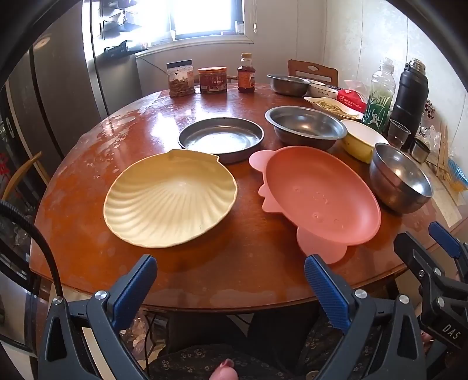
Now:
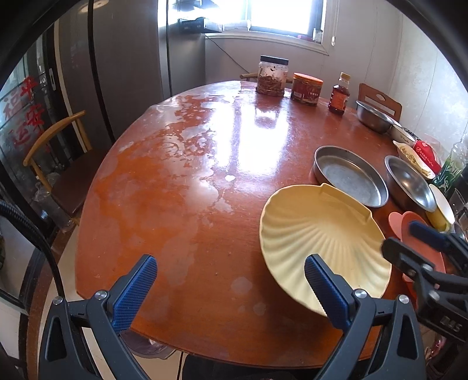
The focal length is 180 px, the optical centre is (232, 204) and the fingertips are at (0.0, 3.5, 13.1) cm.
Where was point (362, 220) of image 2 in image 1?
[212, 168]
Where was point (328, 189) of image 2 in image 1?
[178, 153]
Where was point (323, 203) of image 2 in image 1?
[174, 165]
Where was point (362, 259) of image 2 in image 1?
[210, 201]
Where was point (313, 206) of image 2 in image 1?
[164, 171]
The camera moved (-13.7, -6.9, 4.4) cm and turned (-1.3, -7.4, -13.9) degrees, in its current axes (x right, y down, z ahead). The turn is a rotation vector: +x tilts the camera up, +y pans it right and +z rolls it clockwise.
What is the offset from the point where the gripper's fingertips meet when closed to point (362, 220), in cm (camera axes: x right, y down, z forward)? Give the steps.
Match in image 1: (212, 168)
Lens distortion: too large to triangulate
Estimated depth ~ 16.9 cm
Right of the camera ~ 15.1 cm
Down from the camera ~ 1.9 cm
From the fingertips = (right, down, depth) - fingertips = (15.1, 1.9, 16.9) - (0.0, 3.5, 13.1) = (15.1, -1.6, 3.8) cm
Would the fingertips close on that exact spot? no
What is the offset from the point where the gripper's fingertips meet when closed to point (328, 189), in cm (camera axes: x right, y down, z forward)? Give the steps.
Match in image 1: (178, 153)
Lens distortion: too large to triangulate
Estimated depth ~ 18.7 cm
Right of the camera ~ 11.1 cm
Down from the camera ~ -1.7 cm
From the fingertips = (right, down, depth) - fingertips = (11.1, -1.7, 18.7) - (0.0, 3.5, 13.1) = (11.1, -5.2, 5.6) cm
Would the fingertips close on that exact spot? no
